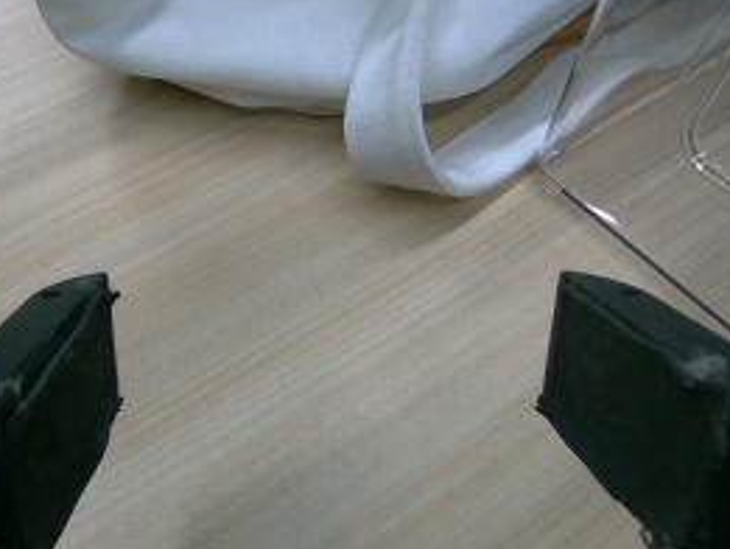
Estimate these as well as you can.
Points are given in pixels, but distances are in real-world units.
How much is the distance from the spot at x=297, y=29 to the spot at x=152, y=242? 7.7 cm
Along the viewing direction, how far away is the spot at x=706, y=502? 7.3 cm
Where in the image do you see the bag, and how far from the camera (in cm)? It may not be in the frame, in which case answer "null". x=253, y=12, 18.0 cm
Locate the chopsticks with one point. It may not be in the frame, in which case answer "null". null
